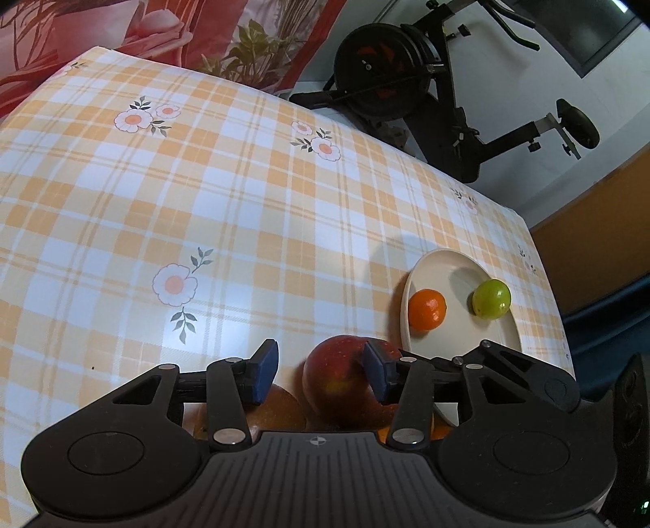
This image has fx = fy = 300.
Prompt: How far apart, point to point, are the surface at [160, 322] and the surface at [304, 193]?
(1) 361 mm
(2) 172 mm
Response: (2) 172 mm

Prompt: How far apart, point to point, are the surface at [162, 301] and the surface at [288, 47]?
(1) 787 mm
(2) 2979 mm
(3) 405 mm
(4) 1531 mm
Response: (1) 787 mm

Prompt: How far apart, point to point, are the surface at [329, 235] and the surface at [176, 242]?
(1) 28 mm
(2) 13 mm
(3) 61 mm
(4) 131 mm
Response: (4) 131 mm

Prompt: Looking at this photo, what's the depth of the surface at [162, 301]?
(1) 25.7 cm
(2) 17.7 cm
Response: (2) 17.7 cm

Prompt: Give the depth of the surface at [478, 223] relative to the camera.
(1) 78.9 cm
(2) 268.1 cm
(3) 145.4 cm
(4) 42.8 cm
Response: (4) 42.8 cm

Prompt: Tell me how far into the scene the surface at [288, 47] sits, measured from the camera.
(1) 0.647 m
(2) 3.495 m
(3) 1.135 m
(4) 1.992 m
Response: (1) 0.647 m

